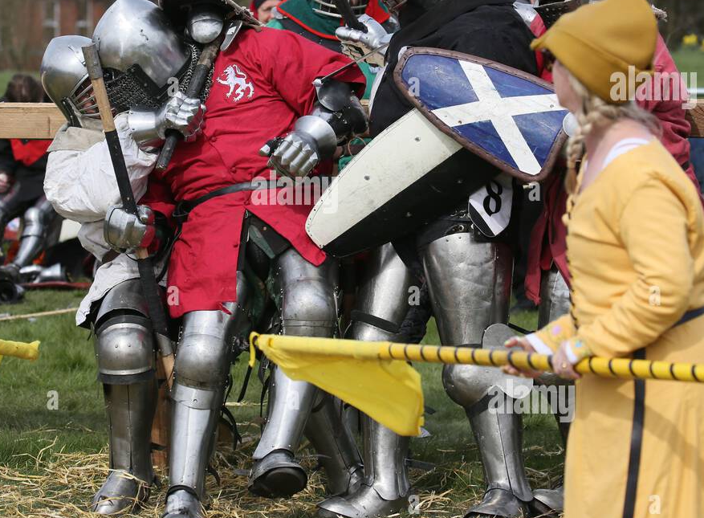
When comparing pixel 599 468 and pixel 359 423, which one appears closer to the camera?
pixel 599 468

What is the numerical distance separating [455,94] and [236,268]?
3.17 ft

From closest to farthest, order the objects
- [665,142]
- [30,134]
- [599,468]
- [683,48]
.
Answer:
[599,468], [665,142], [30,134], [683,48]

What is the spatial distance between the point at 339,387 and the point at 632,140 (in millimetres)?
1114

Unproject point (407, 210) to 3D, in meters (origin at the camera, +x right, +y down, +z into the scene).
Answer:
(0.19, -0.16, 4.44)

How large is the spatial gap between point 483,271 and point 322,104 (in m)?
0.82

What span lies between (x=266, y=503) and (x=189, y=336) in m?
0.75

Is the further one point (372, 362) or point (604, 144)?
point (372, 362)

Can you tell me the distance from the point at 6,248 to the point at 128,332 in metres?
7.91

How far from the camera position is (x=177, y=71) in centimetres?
474

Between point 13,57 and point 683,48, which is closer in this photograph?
point 683,48

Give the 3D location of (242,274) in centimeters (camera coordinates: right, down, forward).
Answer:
(-38, 5, 463)

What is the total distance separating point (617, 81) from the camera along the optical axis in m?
2.95

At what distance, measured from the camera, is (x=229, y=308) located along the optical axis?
4538 millimetres

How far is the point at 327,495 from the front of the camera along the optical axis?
4924 millimetres

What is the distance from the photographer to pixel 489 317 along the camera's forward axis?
449cm

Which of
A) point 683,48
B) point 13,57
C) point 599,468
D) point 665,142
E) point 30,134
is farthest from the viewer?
point 13,57

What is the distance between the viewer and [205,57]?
4.74m

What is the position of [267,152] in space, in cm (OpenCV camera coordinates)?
(-29, -37, 455)

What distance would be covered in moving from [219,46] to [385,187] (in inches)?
34.5

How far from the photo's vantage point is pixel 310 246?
15.0ft

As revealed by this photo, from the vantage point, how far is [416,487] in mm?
4996

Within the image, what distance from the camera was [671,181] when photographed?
9.27 feet
